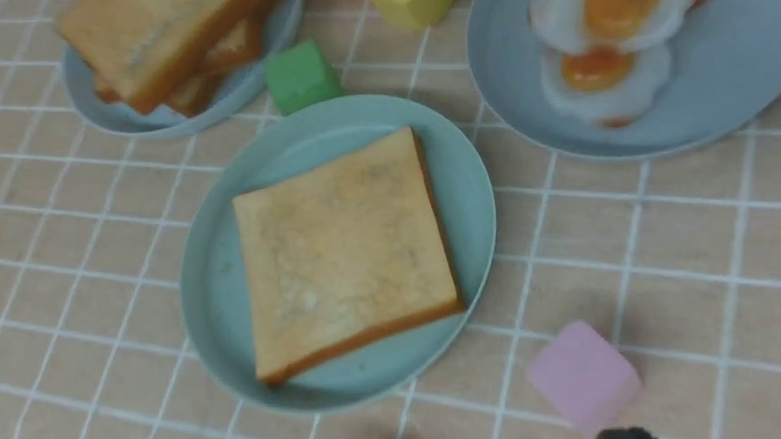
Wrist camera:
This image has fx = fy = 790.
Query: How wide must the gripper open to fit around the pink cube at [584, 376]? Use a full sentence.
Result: The span of the pink cube at [584, 376] from edge to edge is 4.3 cm.
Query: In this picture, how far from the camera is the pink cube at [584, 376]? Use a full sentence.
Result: Along the camera's viewing axis, the pink cube at [584, 376] is 34.1 cm out.
